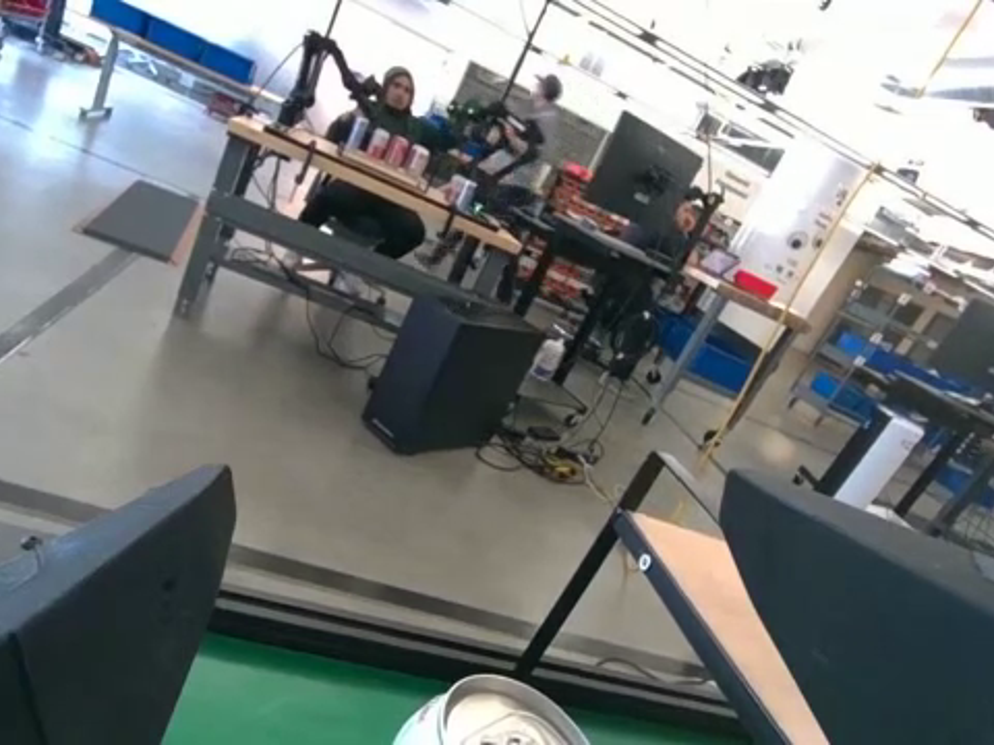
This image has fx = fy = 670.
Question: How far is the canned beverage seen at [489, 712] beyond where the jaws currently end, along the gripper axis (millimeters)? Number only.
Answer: 181

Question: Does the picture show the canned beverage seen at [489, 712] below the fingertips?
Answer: yes

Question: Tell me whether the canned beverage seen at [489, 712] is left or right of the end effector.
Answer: right

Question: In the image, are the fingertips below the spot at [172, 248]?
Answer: yes

